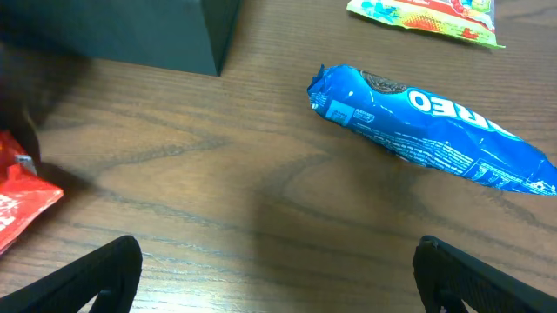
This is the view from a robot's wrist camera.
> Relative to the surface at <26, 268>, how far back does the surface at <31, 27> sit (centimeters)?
Approximately 3.7 cm.
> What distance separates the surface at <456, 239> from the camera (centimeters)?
Approximately 20.2 cm.
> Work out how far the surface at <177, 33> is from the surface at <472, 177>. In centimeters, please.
Approximately 23.5 cm.
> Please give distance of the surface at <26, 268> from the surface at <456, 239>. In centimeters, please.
Approximately 29.4 cm.
